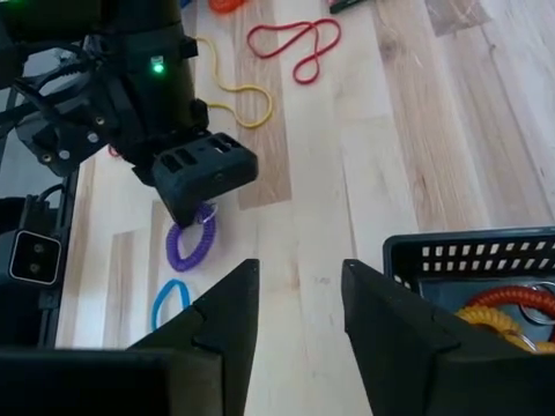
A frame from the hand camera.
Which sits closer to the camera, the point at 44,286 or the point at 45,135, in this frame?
the point at 45,135
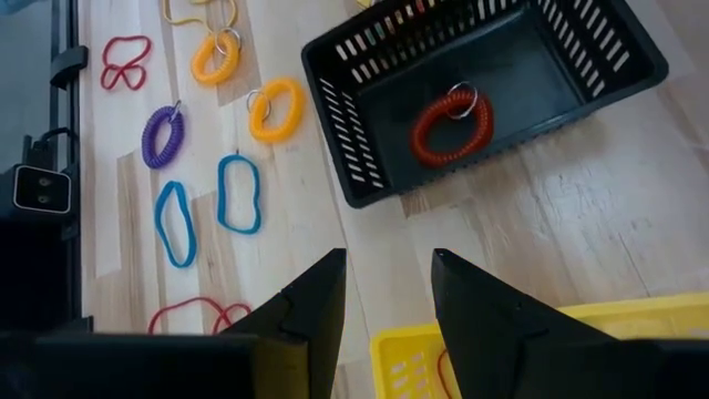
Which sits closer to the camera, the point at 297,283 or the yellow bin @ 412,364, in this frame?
the point at 297,283
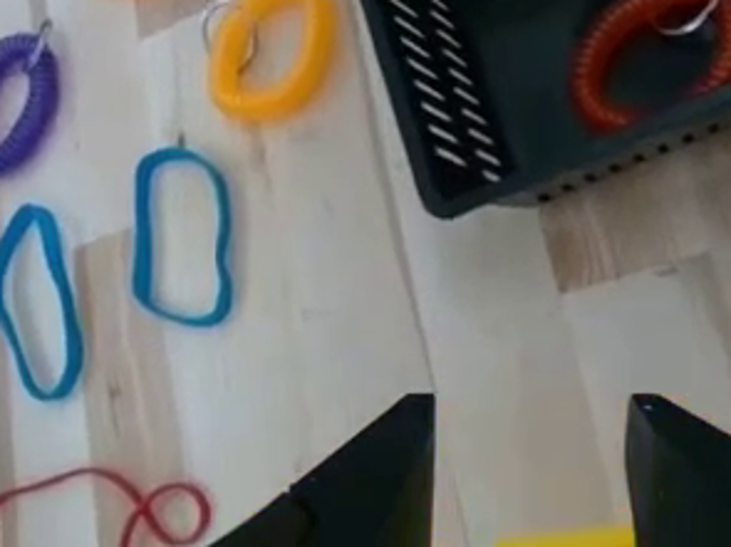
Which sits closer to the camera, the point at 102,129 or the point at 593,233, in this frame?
the point at 593,233
